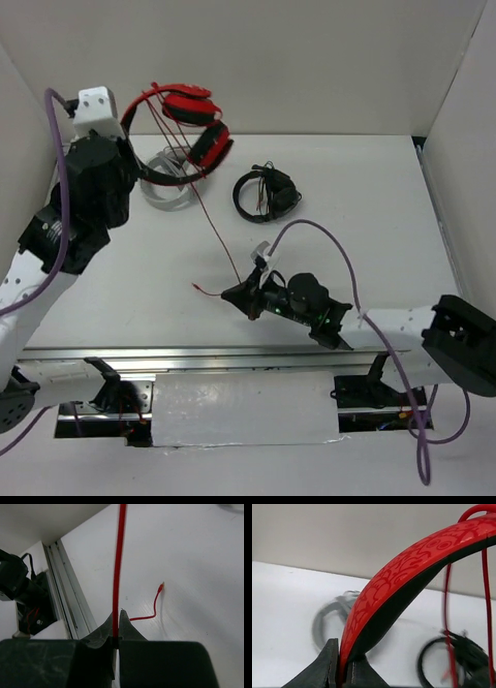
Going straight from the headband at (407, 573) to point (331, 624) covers 57.9 centimeters.
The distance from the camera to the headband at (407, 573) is 10.3 centimeters.
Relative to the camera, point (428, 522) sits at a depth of 61.8 centimeters.
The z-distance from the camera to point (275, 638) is 60.9 centimeters.
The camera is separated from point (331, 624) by 66.2 centimeters.
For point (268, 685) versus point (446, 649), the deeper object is point (446, 649).
